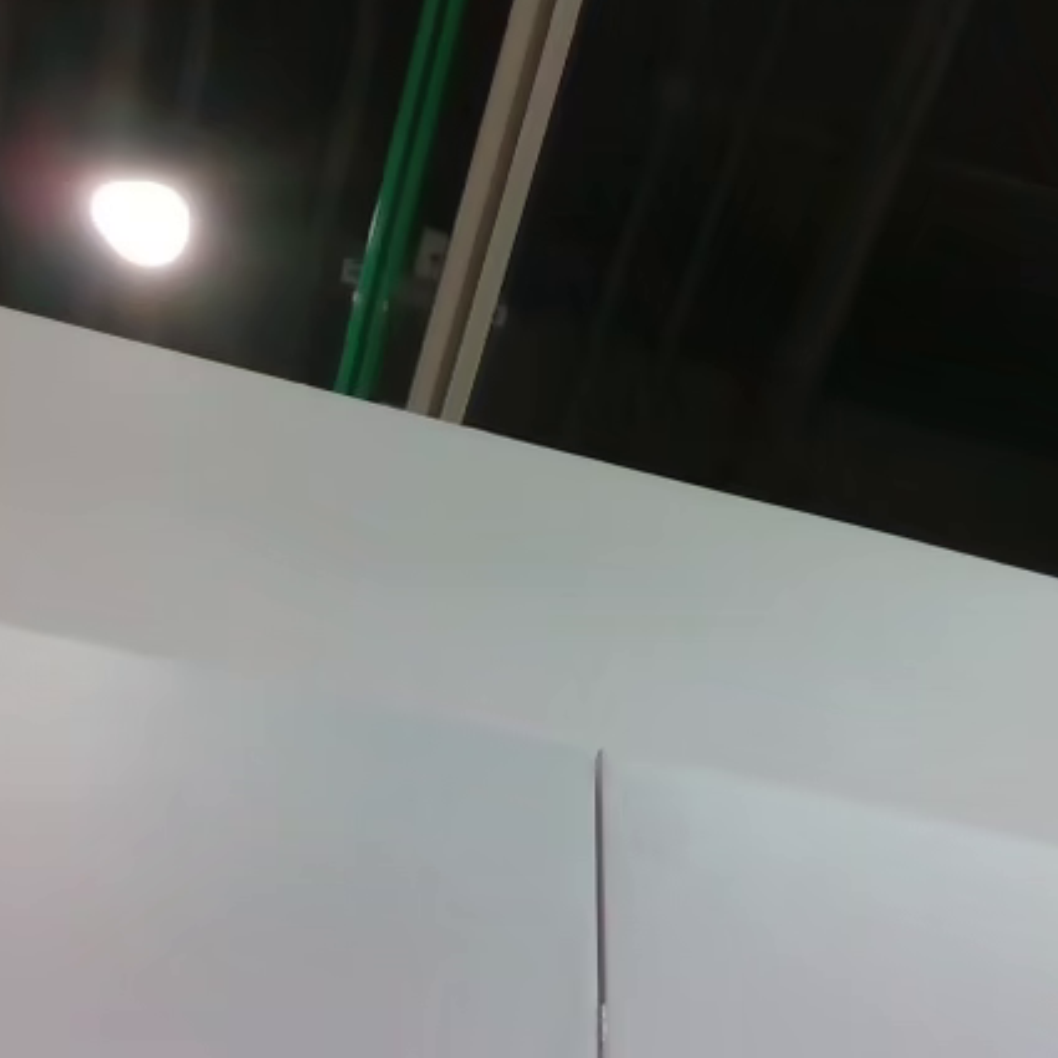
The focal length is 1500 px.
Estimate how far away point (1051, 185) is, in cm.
239.5
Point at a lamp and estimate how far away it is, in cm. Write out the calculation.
Position in the image: (143, 220)
Edges: (88, 222), (195, 222)
Size in pixels = 195 − 88 = 107 px
Actual size ≈ 15.7 cm
Depth = focal length × actual size ÷ size in pixels = 1500 × 15.7 ÷ 107 = 220.1 cm
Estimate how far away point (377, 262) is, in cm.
237.3
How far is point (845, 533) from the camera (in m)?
1.216
